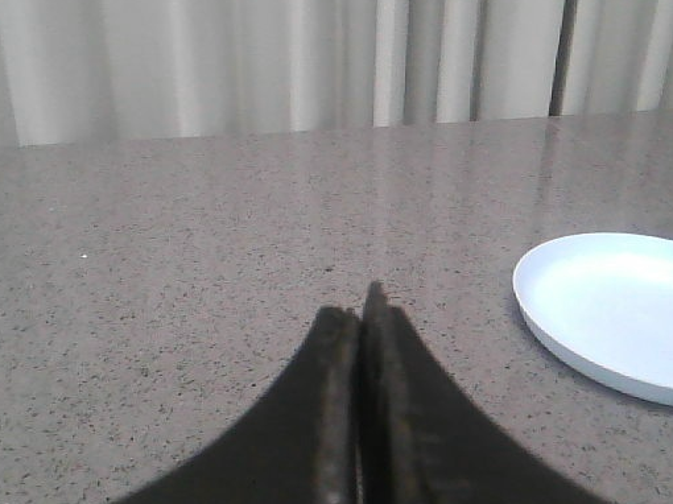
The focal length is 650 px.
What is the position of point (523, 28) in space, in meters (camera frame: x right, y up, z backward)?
(0.239, 0.286, -0.803)

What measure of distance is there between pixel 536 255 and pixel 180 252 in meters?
0.275

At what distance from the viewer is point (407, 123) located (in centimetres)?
84.0

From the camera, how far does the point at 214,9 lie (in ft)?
2.370

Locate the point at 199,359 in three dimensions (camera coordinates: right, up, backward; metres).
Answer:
(-0.082, -0.065, -0.402)

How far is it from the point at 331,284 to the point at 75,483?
213 mm

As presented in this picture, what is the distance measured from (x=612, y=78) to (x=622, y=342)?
0.583 meters

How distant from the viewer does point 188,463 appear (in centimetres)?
7.0

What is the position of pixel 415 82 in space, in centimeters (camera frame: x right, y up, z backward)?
(10.1, 21.9, -81.9)

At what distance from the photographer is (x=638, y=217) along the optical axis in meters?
0.574

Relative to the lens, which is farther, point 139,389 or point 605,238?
point 605,238

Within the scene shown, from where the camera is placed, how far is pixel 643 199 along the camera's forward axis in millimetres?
605

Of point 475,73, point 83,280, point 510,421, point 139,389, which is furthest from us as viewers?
point 475,73

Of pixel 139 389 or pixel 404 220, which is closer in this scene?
pixel 139 389

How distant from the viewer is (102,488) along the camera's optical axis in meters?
0.319

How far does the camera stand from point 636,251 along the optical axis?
0.491 meters

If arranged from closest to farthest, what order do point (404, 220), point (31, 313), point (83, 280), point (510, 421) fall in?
point (510, 421), point (31, 313), point (83, 280), point (404, 220)

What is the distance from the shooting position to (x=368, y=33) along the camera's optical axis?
0.772 meters

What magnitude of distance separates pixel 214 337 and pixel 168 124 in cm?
42.8

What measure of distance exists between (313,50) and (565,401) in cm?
53.2

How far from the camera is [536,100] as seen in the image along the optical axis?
2.772ft

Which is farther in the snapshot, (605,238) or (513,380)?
(605,238)

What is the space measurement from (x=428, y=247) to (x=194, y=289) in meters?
0.187
